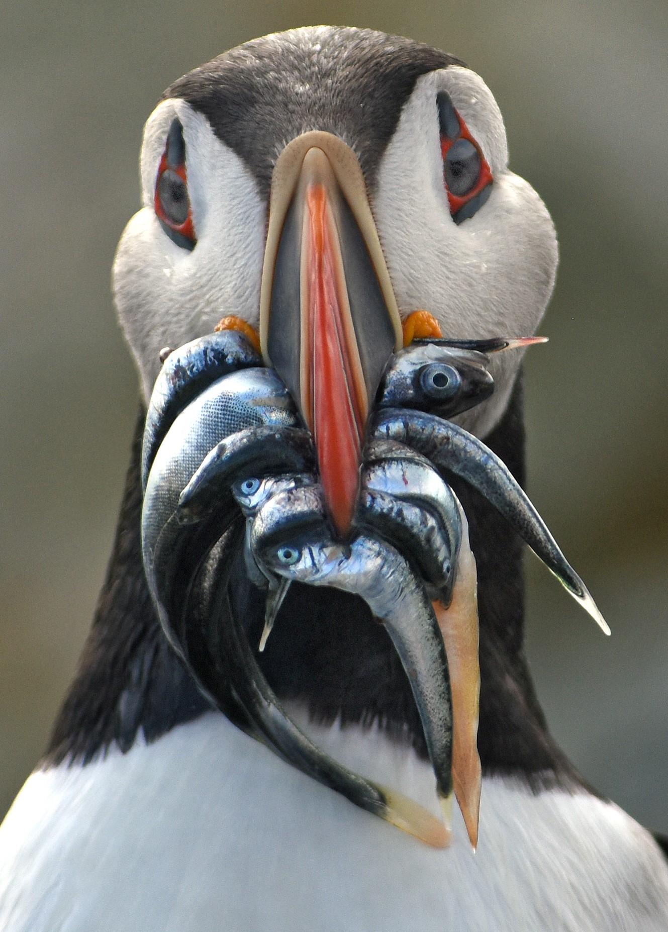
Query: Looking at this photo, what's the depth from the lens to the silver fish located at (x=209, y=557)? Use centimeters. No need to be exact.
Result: 22 cm.
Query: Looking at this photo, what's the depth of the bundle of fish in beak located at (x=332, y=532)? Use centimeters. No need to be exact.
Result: 20 cm.
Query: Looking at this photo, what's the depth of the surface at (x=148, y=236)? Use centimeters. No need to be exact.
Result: 27 cm.
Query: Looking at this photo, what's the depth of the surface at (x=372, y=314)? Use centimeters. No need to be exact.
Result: 23 cm.
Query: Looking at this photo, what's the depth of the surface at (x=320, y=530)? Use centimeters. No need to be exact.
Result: 20 cm.
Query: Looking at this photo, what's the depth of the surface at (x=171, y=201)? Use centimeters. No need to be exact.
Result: 26 cm.
